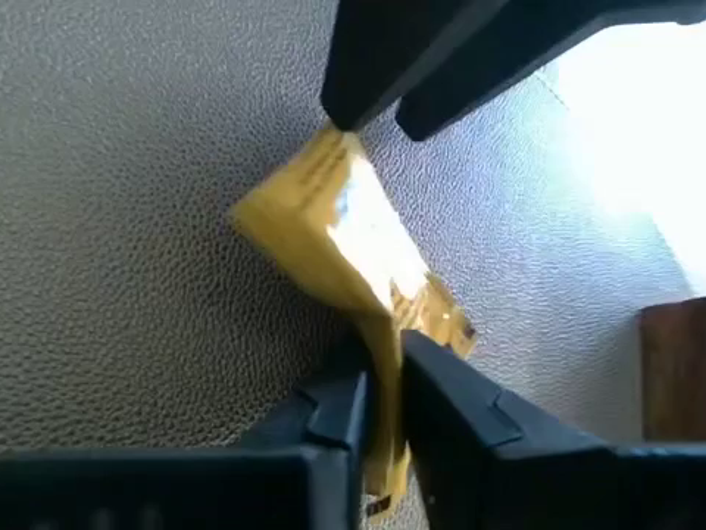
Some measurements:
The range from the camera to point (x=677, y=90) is 29.6 cm.
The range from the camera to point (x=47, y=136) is 9.0 cm.
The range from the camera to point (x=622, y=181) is 22.2 cm.
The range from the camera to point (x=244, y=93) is 11.7 cm.
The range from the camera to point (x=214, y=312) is 9.9 cm.
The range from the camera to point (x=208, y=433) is 9.3 cm.
